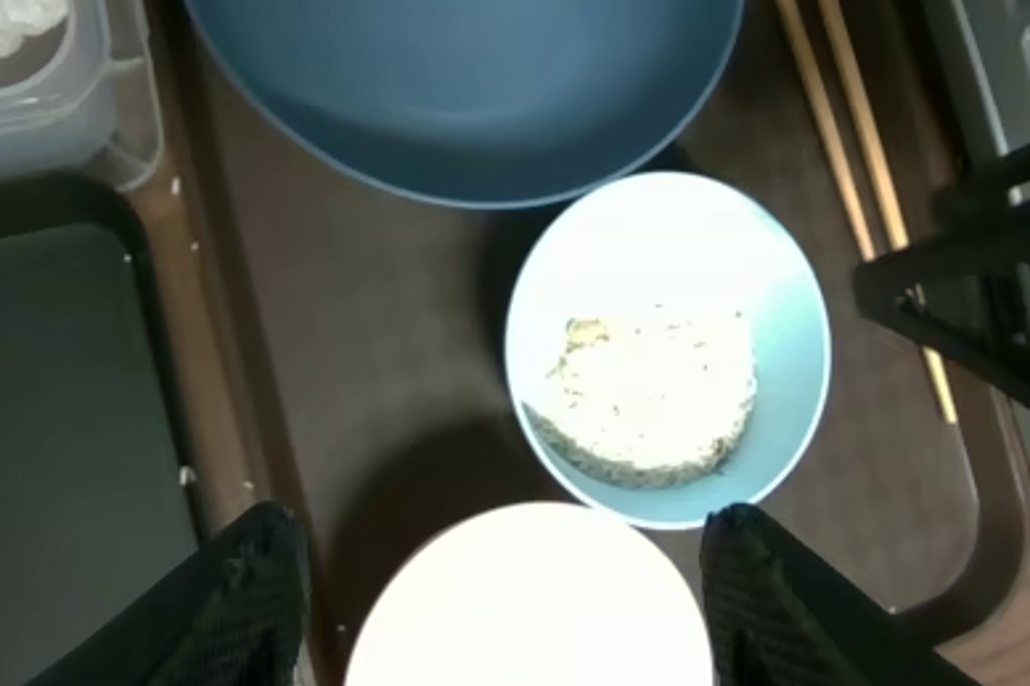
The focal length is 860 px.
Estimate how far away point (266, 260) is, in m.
0.30
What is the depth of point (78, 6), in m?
0.20
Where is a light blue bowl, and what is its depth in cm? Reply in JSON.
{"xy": [668, 242], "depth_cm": 32.7}
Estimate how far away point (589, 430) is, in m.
0.31
